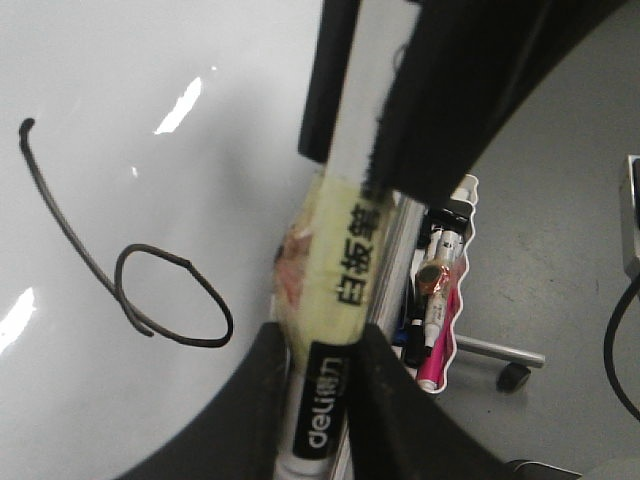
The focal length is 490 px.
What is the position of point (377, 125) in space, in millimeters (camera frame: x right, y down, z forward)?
(10, -17, 91)

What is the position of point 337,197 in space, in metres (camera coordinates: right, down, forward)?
(0.003, -0.004, 0.092)

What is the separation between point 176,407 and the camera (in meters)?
0.174

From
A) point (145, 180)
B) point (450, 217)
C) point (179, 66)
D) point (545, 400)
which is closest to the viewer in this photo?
point (145, 180)

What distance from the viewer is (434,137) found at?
0.097 metres

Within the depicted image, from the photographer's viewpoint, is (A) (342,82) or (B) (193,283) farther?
(B) (193,283)

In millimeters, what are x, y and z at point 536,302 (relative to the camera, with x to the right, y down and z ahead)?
(543, 208, 1251)

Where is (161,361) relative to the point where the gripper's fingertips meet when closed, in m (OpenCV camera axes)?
(-0.056, 0.017, 0.058)

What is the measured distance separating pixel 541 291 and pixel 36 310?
1.303 meters

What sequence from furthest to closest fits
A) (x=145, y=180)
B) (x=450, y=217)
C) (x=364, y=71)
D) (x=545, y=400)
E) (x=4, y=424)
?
(x=545, y=400)
(x=450, y=217)
(x=145, y=180)
(x=4, y=424)
(x=364, y=71)

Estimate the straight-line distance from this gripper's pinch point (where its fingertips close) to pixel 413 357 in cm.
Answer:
30.7

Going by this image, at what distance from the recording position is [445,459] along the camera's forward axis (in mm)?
66

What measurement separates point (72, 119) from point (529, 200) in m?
1.434

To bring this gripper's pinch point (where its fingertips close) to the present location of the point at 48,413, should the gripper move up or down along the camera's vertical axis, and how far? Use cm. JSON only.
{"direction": "down", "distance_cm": 2.5}

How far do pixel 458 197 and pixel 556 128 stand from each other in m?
1.270

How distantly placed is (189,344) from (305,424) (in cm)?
9.7

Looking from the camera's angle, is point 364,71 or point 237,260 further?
point 237,260

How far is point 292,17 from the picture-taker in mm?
271

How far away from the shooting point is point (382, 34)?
88 millimetres

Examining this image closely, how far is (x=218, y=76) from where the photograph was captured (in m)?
0.226

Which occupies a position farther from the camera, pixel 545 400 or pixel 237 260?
pixel 545 400

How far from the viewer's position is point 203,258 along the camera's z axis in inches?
7.72

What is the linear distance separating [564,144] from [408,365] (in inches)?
54.32

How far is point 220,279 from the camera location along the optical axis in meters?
0.199

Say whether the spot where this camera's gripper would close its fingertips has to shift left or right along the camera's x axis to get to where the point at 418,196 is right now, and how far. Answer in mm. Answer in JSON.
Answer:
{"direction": "right", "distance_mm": 21}

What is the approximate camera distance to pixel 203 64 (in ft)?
0.727

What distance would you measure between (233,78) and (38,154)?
9.6cm
